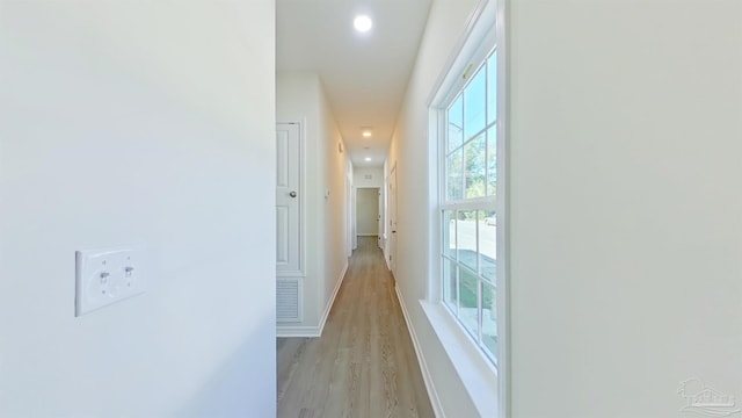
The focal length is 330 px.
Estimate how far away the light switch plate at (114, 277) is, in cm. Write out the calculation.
Endpoints: (75, 281), (145, 281)
True span: about 12.7 cm
Apparent span = 145 - 75 = 70 px
Depth = focal length * true span / apparent span = 330 * 12.7 / 70 = 59.9 cm
